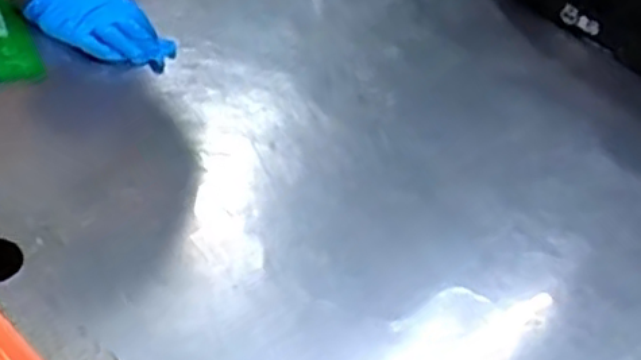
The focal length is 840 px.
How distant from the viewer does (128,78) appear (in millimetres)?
1036

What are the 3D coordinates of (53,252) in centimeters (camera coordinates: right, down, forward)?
(-26.1, 7.1, 80.2)

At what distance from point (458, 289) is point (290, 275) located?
0.168 m

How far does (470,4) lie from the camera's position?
1.279 m

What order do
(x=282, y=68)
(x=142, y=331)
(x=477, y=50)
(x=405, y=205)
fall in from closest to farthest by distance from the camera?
(x=142, y=331) → (x=405, y=205) → (x=282, y=68) → (x=477, y=50)

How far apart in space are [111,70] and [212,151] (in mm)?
194

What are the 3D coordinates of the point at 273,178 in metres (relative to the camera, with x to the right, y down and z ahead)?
(-0.053, -0.001, 0.932)

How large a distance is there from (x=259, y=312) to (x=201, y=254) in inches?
3.76

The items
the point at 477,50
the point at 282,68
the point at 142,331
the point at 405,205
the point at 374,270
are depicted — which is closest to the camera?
the point at 142,331

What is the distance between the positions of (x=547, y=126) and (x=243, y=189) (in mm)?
415

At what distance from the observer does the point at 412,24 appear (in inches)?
47.51

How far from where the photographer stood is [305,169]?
95.0 cm

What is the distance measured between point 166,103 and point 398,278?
14.52 inches

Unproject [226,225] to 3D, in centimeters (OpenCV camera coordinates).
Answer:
(-9.8, 4.8, 86.6)

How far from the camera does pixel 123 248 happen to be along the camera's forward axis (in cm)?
83.3

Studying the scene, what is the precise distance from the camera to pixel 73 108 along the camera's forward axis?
100.6 centimetres

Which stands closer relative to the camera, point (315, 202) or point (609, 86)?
point (315, 202)

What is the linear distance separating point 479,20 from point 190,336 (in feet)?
2.333

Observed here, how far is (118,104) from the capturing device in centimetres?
101.2

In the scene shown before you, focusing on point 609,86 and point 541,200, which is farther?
point 609,86

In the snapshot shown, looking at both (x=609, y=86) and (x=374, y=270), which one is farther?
(x=609, y=86)

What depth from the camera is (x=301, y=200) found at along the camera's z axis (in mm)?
913

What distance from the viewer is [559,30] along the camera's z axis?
4.048 feet
